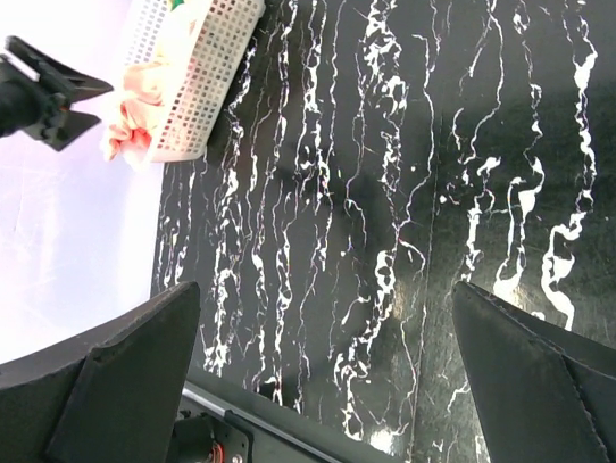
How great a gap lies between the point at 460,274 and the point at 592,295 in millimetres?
109

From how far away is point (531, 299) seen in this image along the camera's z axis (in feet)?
1.164

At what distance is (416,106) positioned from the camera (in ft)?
1.499

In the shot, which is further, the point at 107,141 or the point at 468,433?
the point at 107,141

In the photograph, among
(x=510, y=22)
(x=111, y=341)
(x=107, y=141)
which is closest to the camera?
(x=111, y=341)

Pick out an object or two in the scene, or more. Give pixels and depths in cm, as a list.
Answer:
- basket (190, 58): 61.6 cm

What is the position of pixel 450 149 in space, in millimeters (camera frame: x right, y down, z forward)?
(138, -79, 423)

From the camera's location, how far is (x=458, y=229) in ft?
1.339

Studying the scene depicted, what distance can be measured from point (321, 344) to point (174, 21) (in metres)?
0.576

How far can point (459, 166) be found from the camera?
41.5 cm

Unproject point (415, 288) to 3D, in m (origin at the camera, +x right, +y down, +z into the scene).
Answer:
(0.106, 0.056, 0.436)

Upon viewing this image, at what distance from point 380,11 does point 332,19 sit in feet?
0.257

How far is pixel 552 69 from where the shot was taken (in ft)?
1.184

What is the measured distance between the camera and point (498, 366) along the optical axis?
109 mm

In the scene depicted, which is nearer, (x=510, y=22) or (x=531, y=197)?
(x=531, y=197)

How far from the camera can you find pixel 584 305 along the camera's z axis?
1.070ft

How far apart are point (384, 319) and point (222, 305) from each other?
0.982 feet

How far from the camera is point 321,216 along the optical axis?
0.541 meters
